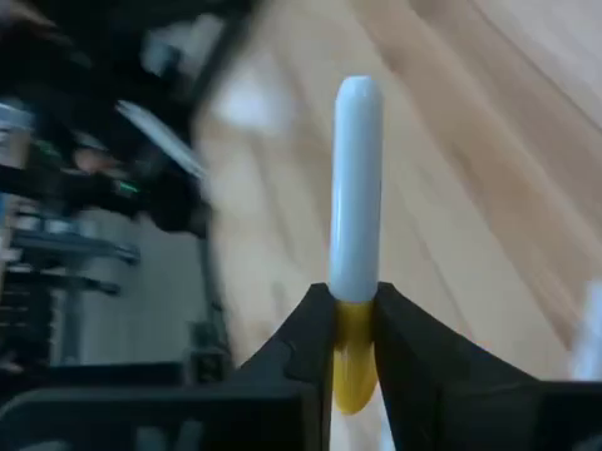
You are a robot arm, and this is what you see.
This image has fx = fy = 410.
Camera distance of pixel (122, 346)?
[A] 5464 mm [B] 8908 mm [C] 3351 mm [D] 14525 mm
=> C
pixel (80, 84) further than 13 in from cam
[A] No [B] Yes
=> B
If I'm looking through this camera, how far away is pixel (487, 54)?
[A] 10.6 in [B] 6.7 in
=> A
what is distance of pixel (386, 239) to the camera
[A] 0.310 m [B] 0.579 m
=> A
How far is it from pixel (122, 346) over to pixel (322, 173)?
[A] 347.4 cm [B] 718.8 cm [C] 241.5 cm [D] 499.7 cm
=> A
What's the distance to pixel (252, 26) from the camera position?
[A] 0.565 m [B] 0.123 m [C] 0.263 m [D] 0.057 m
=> A
